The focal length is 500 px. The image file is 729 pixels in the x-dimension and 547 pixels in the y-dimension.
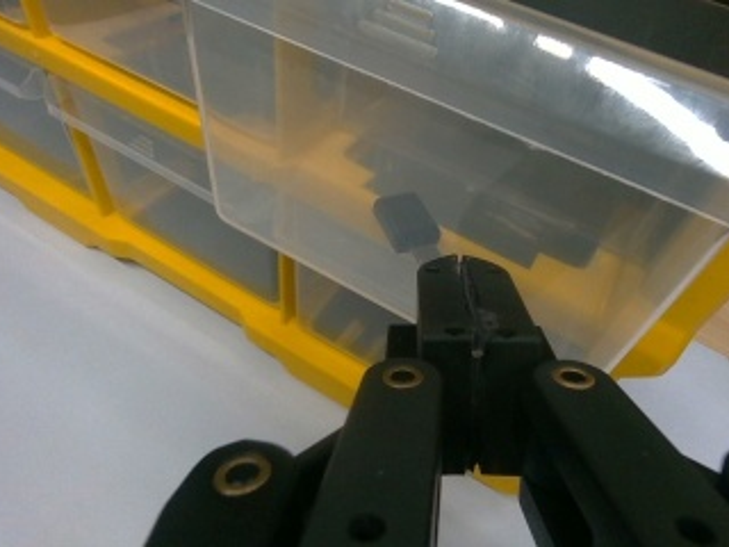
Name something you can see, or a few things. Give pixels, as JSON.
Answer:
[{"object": "clear drawer", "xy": [518, 147]}]

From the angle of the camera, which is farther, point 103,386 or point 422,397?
point 103,386

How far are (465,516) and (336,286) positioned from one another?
11.5cm

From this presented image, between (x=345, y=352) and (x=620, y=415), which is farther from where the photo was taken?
(x=345, y=352)

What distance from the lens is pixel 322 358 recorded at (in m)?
0.232

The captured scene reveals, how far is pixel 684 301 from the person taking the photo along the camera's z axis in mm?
116

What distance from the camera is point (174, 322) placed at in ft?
0.877

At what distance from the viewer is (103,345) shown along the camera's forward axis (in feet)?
0.835

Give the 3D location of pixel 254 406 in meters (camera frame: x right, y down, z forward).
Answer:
(-0.052, 0.063, 0.239)

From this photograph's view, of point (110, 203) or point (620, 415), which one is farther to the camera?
point (110, 203)

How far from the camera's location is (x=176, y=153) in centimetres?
19.7

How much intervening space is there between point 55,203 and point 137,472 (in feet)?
0.514

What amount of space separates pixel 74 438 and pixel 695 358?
0.329 metres

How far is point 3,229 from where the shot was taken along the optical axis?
0.299 m

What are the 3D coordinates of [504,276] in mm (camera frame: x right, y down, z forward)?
(29, 1, 98)

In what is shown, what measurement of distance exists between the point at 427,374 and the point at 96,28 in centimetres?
19.9

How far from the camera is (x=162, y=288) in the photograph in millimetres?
281

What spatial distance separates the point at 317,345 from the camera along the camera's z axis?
235mm
